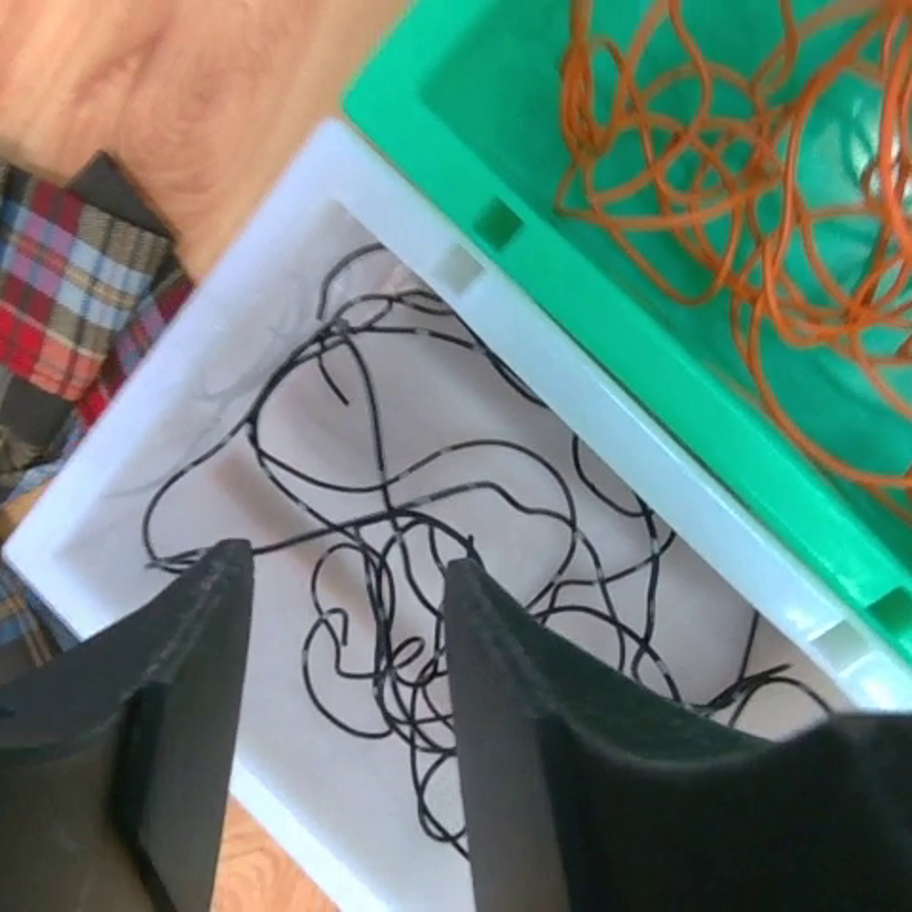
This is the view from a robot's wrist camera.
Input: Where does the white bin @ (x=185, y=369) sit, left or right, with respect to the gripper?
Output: left
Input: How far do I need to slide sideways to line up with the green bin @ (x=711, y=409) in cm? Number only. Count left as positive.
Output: -5.8
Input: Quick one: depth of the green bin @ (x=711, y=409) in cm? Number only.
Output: 13.1
